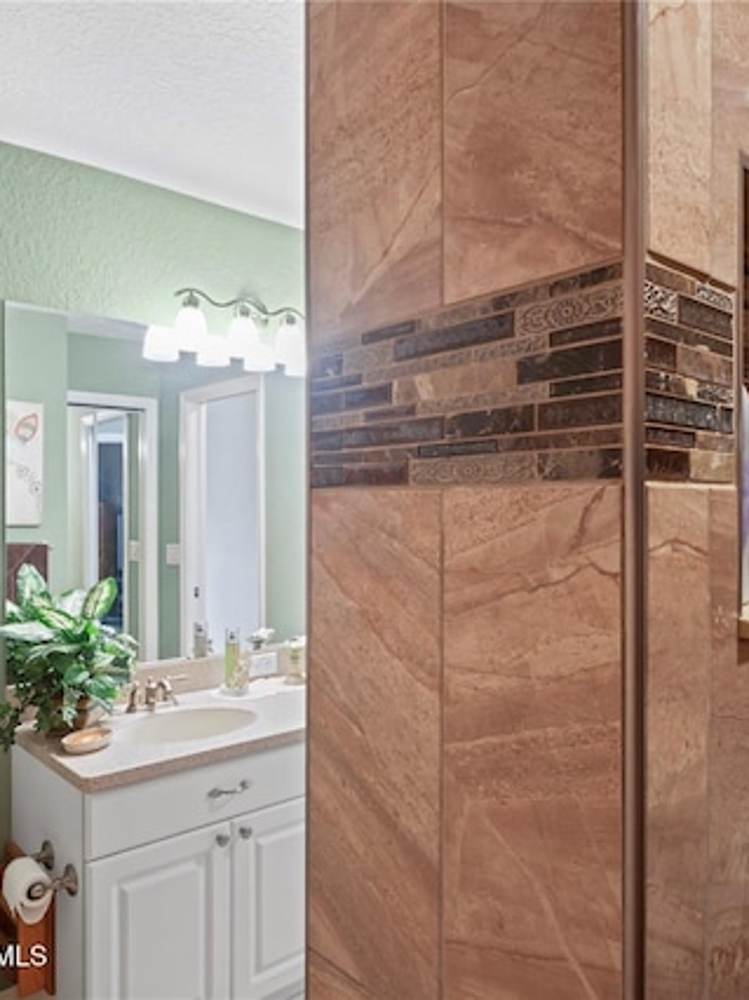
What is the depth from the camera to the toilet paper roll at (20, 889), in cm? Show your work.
Edges: (28, 856), (28, 924)
Actual size across the view ≈ 15.9 cm
Size in the image = 924 − 856 = 68 px
Focal length ≈ 770 px
Depth = focal length × actual size ÷ size in the image = 770 × 15.9 ÷ 68 = 180.0 cm
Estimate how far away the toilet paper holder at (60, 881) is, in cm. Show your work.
Edges: (44, 841), (44, 896)
Actual size across the view ≈ 13.0 cm
Size in the image = 896 − 841 = 55 px
Depth = focal length × actual size ÷ size in the image = 770 × 13.0 ÷ 55 = 182.0 cm
